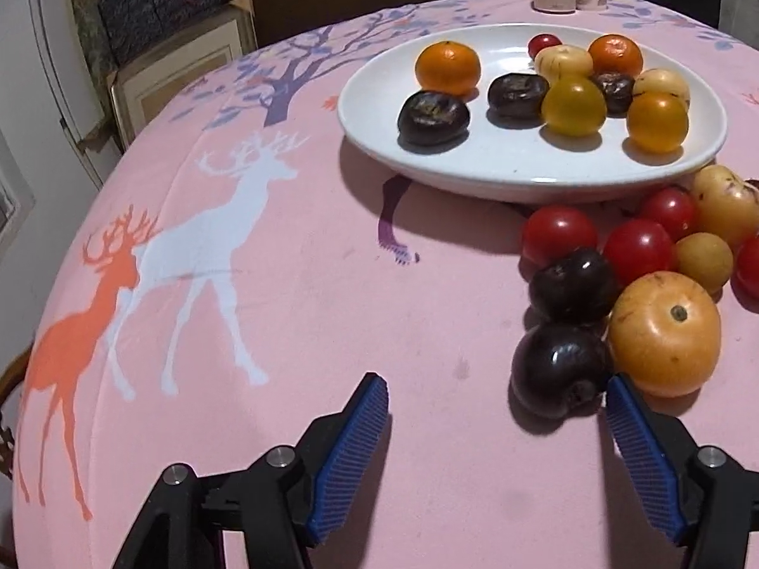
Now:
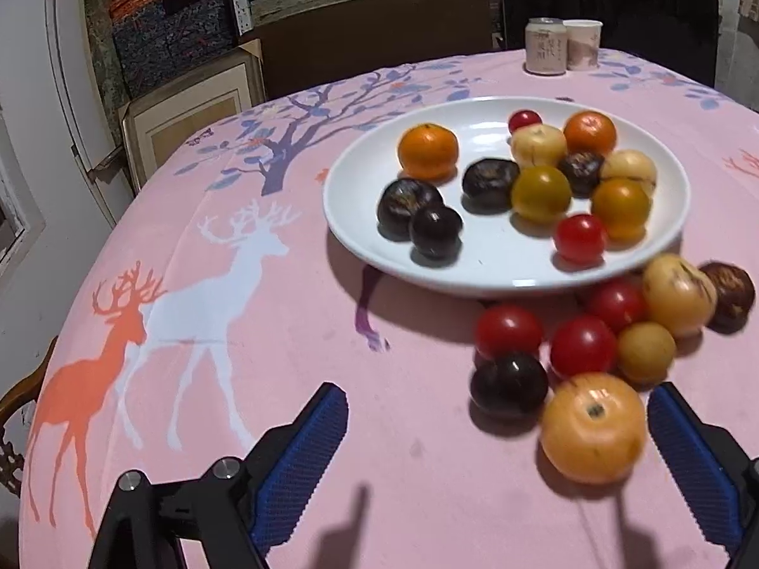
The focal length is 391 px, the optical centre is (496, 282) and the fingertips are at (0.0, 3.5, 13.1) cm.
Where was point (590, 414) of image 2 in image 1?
[672, 315]
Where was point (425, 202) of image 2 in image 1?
[451, 112]
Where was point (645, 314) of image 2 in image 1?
[698, 224]
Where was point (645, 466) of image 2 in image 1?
[713, 383]
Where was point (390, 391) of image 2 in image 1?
[425, 307]
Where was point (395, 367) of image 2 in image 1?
[428, 280]
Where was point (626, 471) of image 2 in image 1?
[701, 384]
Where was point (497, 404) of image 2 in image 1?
[558, 309]
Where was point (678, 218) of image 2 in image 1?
[718, 134]
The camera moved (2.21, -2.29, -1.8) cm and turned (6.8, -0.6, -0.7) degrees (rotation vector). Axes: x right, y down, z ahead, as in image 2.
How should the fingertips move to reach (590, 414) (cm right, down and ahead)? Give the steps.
Match in image 1: (672, 315)
Lens distortion: small
With the camera's turn undone = (672, 315) rotated by (-6.8, 0.6, 0.7) degrees = (679, 365)
Parallax in x = 679 - 590 = 89 px
Pixels from centre = 679 - 496 = 183 px
Depth = (focal length · move right - pixels from centre · move ahead) / parallax = (391 · 2.21 - 183 · (-1.8)) / 89 = (864.11 - (-329.4)) / 89 = 1193.51 / 89 = 13.4 cm
Right of the camera ≈ 3.5 cm
Down from the camera ≈ 4.8 cm
Offset = (right, down, depth) - fingertips = (3.5, 4.8, 13.4) - (0.0, 3.5, 13.1) = (3.5, 1.3, 0.3) cm
Would the fingertips close on that exact spot? maybe
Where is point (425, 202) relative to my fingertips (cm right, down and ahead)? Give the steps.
Match in image 1: (451, 112)
Lens distortion: too large to triangulate
Depth ≈ 24.0 cm
Right of the camera = (x - centre x) · depth / focal length = (425 - 496) · 24.0 / 391 = -4.4 cm
Down from the camera = (y - centre y) · depth / focal length = (202 - 282) · 24.0 / 391 = -4.9 cm
Offset = (right, down, depth) - fingertips = (-4.4, -4.9, 24.0) - (0.0, 3.5, 13.1) = (-4.4, -8.4, 10.9) cm
Would the fingertips close on that exact spot? no
